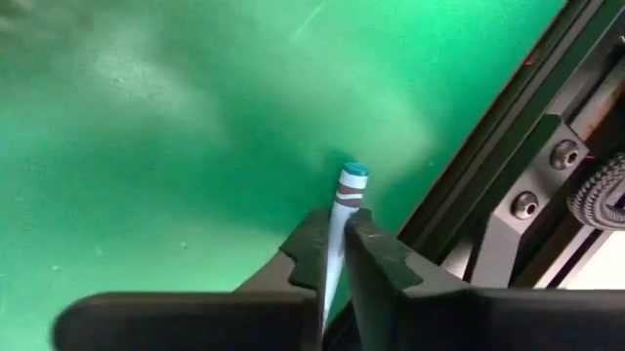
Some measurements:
Q1. For this image, determine the depth of point column 188, row 241.
(A) 144 mm
(B) 98 mm
A1. (B)

Q2. Please tell me the depth of point column 476, row 213 as seen from the camera.
(A) 48 mm
(B) 102 mm
A2. (B)

Q3. Depth of point column 471, row 127 from the viewer?
(A) 67 mm
(B) 112 mm
A3. (B)

Q4. What's the distance to point column 117, row 216 from the camera position?
(A) 170 mm
(B) 90 mm
A4. (B)

Q5. Quick one: point column 385, row 281 nearer the lens than point column 104, row 244?
(A) Yes
(B) No
A5. (A)

Q6. please estimate depth for point column 20, row 245
(A) 865 mm
(B) 184 mm
(C) 85 mm
(D) 400 mm
A6. (C)

